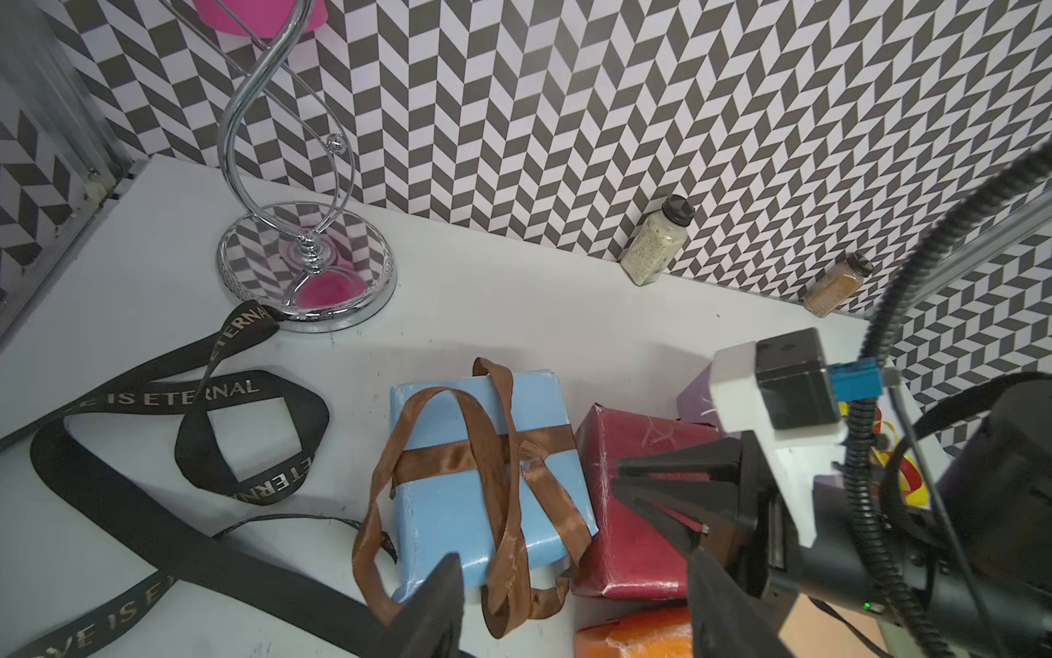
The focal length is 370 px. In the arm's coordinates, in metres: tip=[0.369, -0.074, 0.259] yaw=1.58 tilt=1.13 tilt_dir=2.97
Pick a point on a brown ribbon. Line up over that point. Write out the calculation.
Brown ribbon: at (513, 604)
Going straight down, the gripper lands at: (434, 601)
Offset right in the image: about 0.044 m
Offset up in the image: about -0.003 m
Image right, in the arm's axes = (cos(yaw), sin(yaw)) = (cos(1.58), sin(1.58)) = (-0.009, 1.000)
Image up, in the arm's axes = (-sin(yaw), cos(yaw)) = (-1.000, -0.009)
Move = offset right * image right + offset up * image up = 0.044 * (-0.009, 1.000) + (-0.003) * (-1.000, -0.009) = (0.003, 0.044) m
Target = tip + move = (0.369, -0.074) + (0.003, 0.044) = (0.372, -0.030) m
Length of the move = sqrt(0.003^2 + 0.044^2) = 0.044 m
Lined up before moving (within 0.02 m)? 0.044 >= 0.02, so no
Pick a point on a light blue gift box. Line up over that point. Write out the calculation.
Light blue gift box: at (440, 510)
Going straight down, the gripper lands at: (434, 601)
Offset right in the image: about -0.013 m
Offset up in the image: about 0.044 m
Image right, in the arm's axes = (cos(yaw), sin(yaw)) = (cos(1.58), sin(1.58)) = (-0.009, 1.000)
Image up, in the arm's axes = (-sin(yaw), cos(yaw)) = (-1.000, -0.009)
Move = offset right * image right + offset up * image up = -0.013 * (-0.009, 1.000) + 0.044 * (-1.000, -0.009) = (-0.044, -0.013) m
Target = tip + move = (0.369, -0.074) + (-0.044, -0.013) = (0.325, -0.087) m
Length of the move = sqrt((-0.044)^2 + (-0.013)^2) = 0.046 m
Lined up before moving (within 0.02 m)? 0.046 >= 0.02, so no
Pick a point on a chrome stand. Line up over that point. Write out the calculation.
Chrome stand: at (304, 259)
Going straight down, the gripper lands at: (434, 601)
Offset right in the image: about -0.178 m
Offset up in the image: about 0.271 m
Image right, in the arm's axes = (cos(yaw), sin(yaw)) = (cos(1.58), sin(1.58)) = (-0.009, 1.000)
Image up, in the arm's axes = (-sin(yaw), cos(yaw)) = (-1.000, -0.009)
Move = offset right * image right + offset up * image up = -0.178 * (-0.009, 1.000) + 0.271 * (-1.000, -0.009) = (-0.269, -0.180) m
Target = tip + move = (0.369, -0.074) + (-0.269, -0.180) = (0.100, -0.254) m
Length of the move = sqrt((-0.269)^2 + (-0.180)^2) = 0.324 m
Lined up before moving (within 0.02 m)? 0.324 >= 0.02, so no
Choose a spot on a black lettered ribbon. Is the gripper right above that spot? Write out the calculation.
Black lettered ribbon: at (188, 556)
Going straight down, the gripper lands at: (434, 601)
Offset right in the image: about -0.167 m
Offset up in the image: about 0.023 m
Image right, in the arm's axes = (cos(yaw), sin(yaw)) = (cos(1.58), sin(1.58)) = (-0.009, 1.000)
Image up, in the arm's axes = (-sin(yaw), cos(yaw)) = (-1.000, -0.009)
Move = offset right * image right + offset up * image up = -0.167 * (-0.009, 1.000) + 0.023 * (-1.000, -0.009) = (-0.021, -0.167) m
Target = tip + move = (0.369, -0.074) + (-0.021, -0.167) = (0.348, -0.241) m
Length of the move = sqrt((-0.021)^2 + (-0.167)^2) = 0.168 m
Lined up (within 0.02 m)? 0.168 >= 0.02, so no
